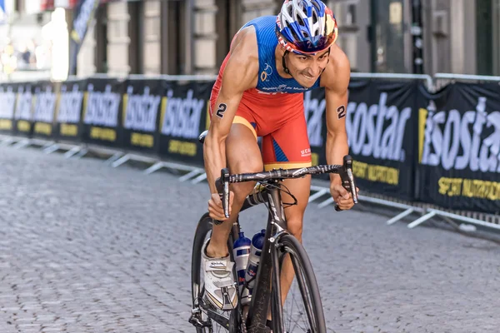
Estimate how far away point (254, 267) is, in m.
5.02
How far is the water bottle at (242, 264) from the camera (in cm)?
524.2
